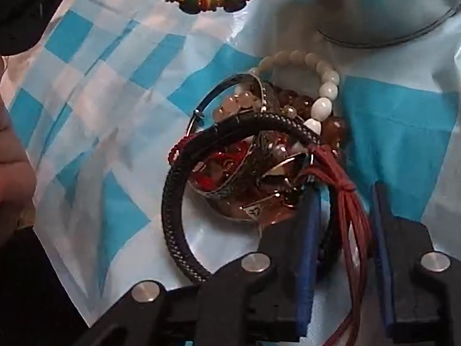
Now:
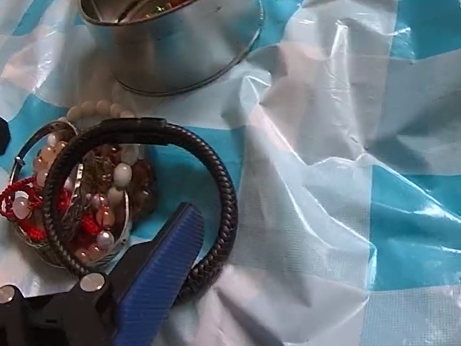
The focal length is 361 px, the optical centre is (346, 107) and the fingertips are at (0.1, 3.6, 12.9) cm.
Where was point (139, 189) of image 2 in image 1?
[329, 149]
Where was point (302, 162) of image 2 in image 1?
out of view
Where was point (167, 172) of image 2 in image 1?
[364, 133]
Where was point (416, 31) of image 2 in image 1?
out of view
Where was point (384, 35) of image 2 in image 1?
out of view
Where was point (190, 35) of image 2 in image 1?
out of view
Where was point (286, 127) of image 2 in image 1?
out of view
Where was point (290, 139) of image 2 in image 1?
out of view
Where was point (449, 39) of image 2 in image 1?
out of view
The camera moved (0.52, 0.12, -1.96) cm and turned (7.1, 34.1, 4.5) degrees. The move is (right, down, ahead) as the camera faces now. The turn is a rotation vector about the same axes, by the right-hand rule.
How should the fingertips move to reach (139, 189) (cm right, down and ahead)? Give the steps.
Same point in image 1: (329, 149)
Lens distortion: too large to triangulate
Depth by eye ≈ 12.7 cm
Right of the camera ≈ -8.4 cm
Down from the camera ≈ 3.4 cm
Offset = (right, down, depth) - fingertips = (-8.4, 3.4, 12.7) - (0.1, 3.6, 12.9) = (-8.5, -0.2, -0.2) cm
Between the fingers? no
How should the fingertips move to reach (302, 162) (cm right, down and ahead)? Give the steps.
Same point in image 1: out of view, so can't triangulate
Depth by eye ≈ 13.9 cm
Right of the camera = (x - centre x) · depth / focal length = (302 - 346) · 13.9 / 361 = -1.7 cm
Down from the camera = (y - centre y) · depth / focal length = (162 - 107) · 13.9 / 361 = 2.1 cm
Offset = (right, down, depth) - fingertips = (-1.7, 2.1, 13.9) - (0.1, 3.6, 12.9) = (-1.8, -1.5, 1.0) cm
Between the fingers? maybe
